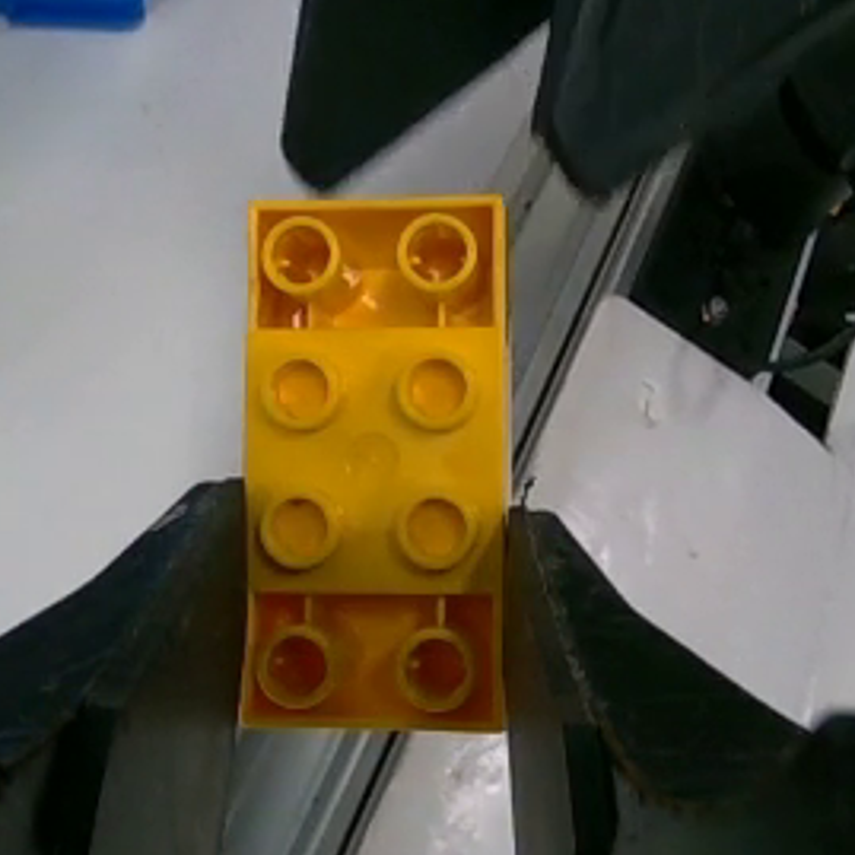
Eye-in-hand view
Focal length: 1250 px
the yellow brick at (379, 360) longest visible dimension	0.062 m.
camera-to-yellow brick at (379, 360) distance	0.147 m.
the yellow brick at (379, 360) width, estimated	0.031 m.
